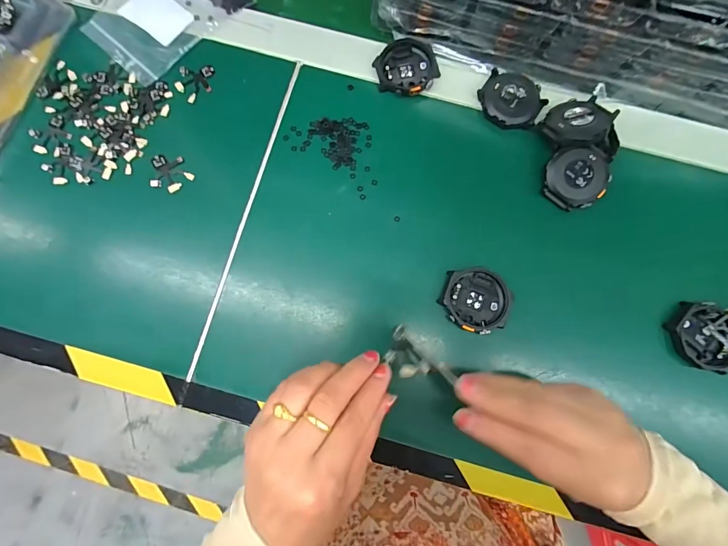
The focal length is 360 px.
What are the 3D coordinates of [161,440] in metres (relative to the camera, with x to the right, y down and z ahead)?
(-0.562, 0.465, 0.995)

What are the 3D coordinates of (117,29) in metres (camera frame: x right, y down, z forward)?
(-0.220, -0.217, 0.320)

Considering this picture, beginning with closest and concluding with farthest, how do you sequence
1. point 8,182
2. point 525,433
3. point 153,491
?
point 525,433 < point 8,182 < point 153,491

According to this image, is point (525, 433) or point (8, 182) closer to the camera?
point (525, 433)

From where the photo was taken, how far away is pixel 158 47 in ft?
1.04

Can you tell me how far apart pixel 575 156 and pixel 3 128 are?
475mm

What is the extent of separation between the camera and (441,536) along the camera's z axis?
320 mm

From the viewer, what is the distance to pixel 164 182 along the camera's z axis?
0.30 meters

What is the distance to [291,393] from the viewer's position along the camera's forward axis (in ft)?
0.67

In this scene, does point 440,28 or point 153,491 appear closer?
point 440,28

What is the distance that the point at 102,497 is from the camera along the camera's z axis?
951 mm

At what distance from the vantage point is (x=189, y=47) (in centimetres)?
31.7

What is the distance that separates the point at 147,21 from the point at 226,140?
0.14m

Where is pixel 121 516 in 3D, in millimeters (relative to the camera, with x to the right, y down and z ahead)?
(-634, 635, 939)

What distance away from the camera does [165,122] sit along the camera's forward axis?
0.31 m

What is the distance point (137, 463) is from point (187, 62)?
1.06 m

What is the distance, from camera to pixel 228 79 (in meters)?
0.32

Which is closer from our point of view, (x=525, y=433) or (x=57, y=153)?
(x=525, y=433)

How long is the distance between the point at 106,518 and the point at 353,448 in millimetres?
1138

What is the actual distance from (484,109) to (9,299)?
416mm

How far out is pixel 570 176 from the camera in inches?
11.44

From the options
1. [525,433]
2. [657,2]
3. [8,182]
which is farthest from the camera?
[8,182]

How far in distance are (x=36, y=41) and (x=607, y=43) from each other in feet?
1.56
